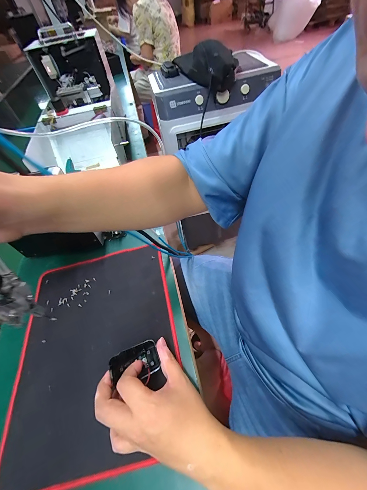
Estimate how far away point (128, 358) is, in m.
0.291
